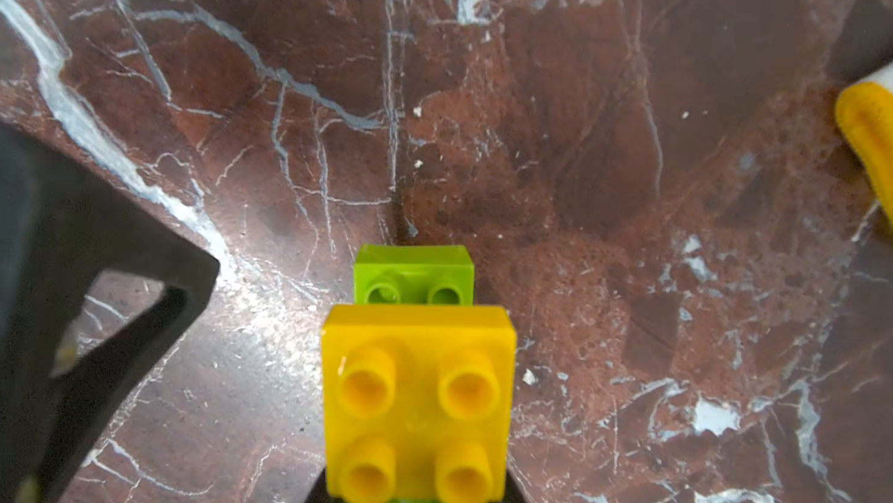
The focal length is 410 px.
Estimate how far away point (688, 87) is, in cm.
13.3
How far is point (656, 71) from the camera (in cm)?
13.2
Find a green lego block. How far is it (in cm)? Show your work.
Position in the image: (402, 274)
Opposite edges: (354, 274), (473, 275)
Apparent size = sqrt((473 - 354)^2 + (275 - 274)^2) = 119 px
Actual size: about 3.1 cm
Depth = focal length * actual size / apparent size = 410 * 3.1 / 119 = 10.7 cm
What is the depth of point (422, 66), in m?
0.130
